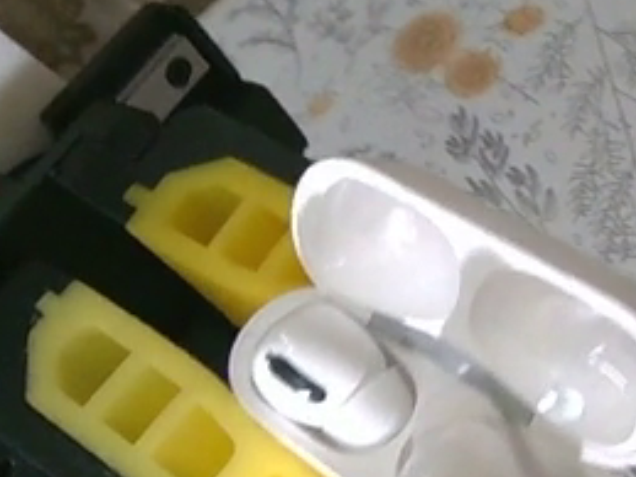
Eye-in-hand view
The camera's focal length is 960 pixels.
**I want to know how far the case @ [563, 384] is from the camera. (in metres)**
0.113

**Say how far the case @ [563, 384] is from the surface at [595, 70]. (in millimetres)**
365

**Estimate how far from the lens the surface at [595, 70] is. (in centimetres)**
44.8

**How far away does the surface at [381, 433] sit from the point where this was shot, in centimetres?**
12.3

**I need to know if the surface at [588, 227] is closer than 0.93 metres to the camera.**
yes

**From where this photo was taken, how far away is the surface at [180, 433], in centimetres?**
14.6

